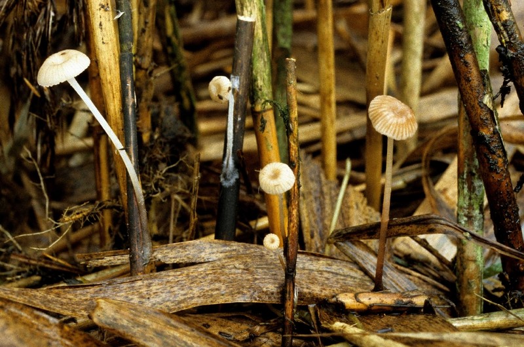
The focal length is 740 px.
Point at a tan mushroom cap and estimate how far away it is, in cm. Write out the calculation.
Location: (62, 67)
Edge pixels: (37, 79), (86, 55)
Span in pixels = √((86 - 37)² + (79 - 55)²) = 55 px
Actual span ≈ 1.1 cm
Depth = focal length × actual span / span in pixels = 740 × 1.1 / 55 = 14.8 cm
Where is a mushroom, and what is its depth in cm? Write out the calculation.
Location: (393, 128)
Edge pixels: (379, 289), (393, 97)
Span in pixels = √((393 - 379)² + (289 - 97)²) = 193 px
Actual span ≈ 4.0 cm
Depth = focal length × actual span / span in pixels = 740 × 4.0 / 193 = 15.3 cm
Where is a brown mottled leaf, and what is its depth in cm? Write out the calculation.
Location: (150, 322)
Edge pixels: (93, 311), (236, 344)
Span in pixels = √((236 - 93)² + (344 - 311)²) = 147 px
Actual span ≈ 2.9 cm
Depth = focal length × actual span / span in pixels = 740 × 2.9 / 147 = 14.6 cm
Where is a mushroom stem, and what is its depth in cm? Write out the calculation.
Location: (117, 146)
Edge pixels: (74, 78), (146, 224)
Span in pixels = √((146 - 74)² + (224 - 78)²) = 163 px
Actual span ≈ 3.6 cm
Depth = focal length × actual span / span in pixels = 740 × 3.6 / 163 = 16.3 cm
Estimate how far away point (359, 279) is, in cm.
17.9
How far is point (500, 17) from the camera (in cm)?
15.7
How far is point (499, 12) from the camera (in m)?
0.156
